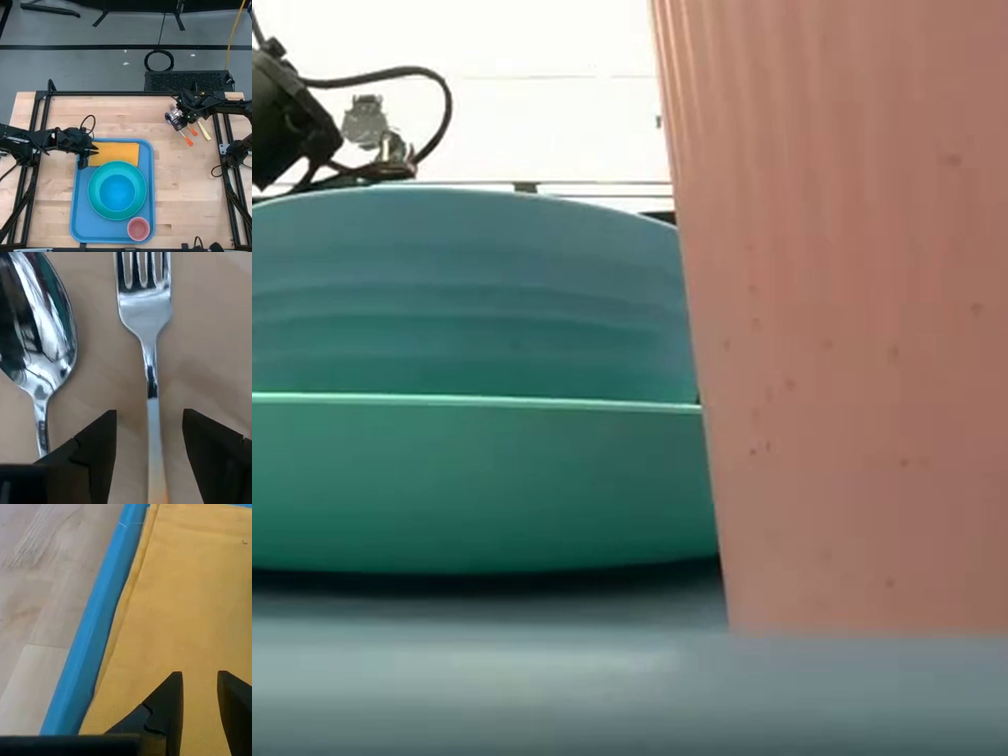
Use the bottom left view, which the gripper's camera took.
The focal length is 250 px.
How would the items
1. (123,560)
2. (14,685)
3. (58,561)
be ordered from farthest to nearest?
(58,561) → (123,560) → (14,685)

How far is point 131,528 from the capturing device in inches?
8.08

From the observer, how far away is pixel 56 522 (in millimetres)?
250

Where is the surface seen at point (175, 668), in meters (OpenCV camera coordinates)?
(0.030, 0.023, 0.147)

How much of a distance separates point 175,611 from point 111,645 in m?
0.048

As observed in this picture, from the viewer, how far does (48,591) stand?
0.207 m

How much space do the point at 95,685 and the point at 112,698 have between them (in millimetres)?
15

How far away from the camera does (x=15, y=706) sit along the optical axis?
0.533 ft

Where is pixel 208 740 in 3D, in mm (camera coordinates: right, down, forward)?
(44, 59, 125)

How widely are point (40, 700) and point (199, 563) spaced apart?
0.145 meters

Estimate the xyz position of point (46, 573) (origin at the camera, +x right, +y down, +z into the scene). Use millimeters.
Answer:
(-62, -45, 217)

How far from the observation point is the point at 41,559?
22.7 cm

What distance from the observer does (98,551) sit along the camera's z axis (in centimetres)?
22.3

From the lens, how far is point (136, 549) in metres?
0.206

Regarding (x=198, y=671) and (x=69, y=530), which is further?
(x=69, y=530)

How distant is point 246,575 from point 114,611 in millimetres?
101

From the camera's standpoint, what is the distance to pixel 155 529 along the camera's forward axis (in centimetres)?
20.5

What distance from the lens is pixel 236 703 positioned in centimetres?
7.4

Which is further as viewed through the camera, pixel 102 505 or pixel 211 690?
pixel 102 505

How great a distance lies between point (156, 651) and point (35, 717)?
0.081 meters

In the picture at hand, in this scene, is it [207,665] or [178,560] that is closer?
[207,665]

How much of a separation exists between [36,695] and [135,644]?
0.068m

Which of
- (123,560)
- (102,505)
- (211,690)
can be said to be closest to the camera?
(211,690)
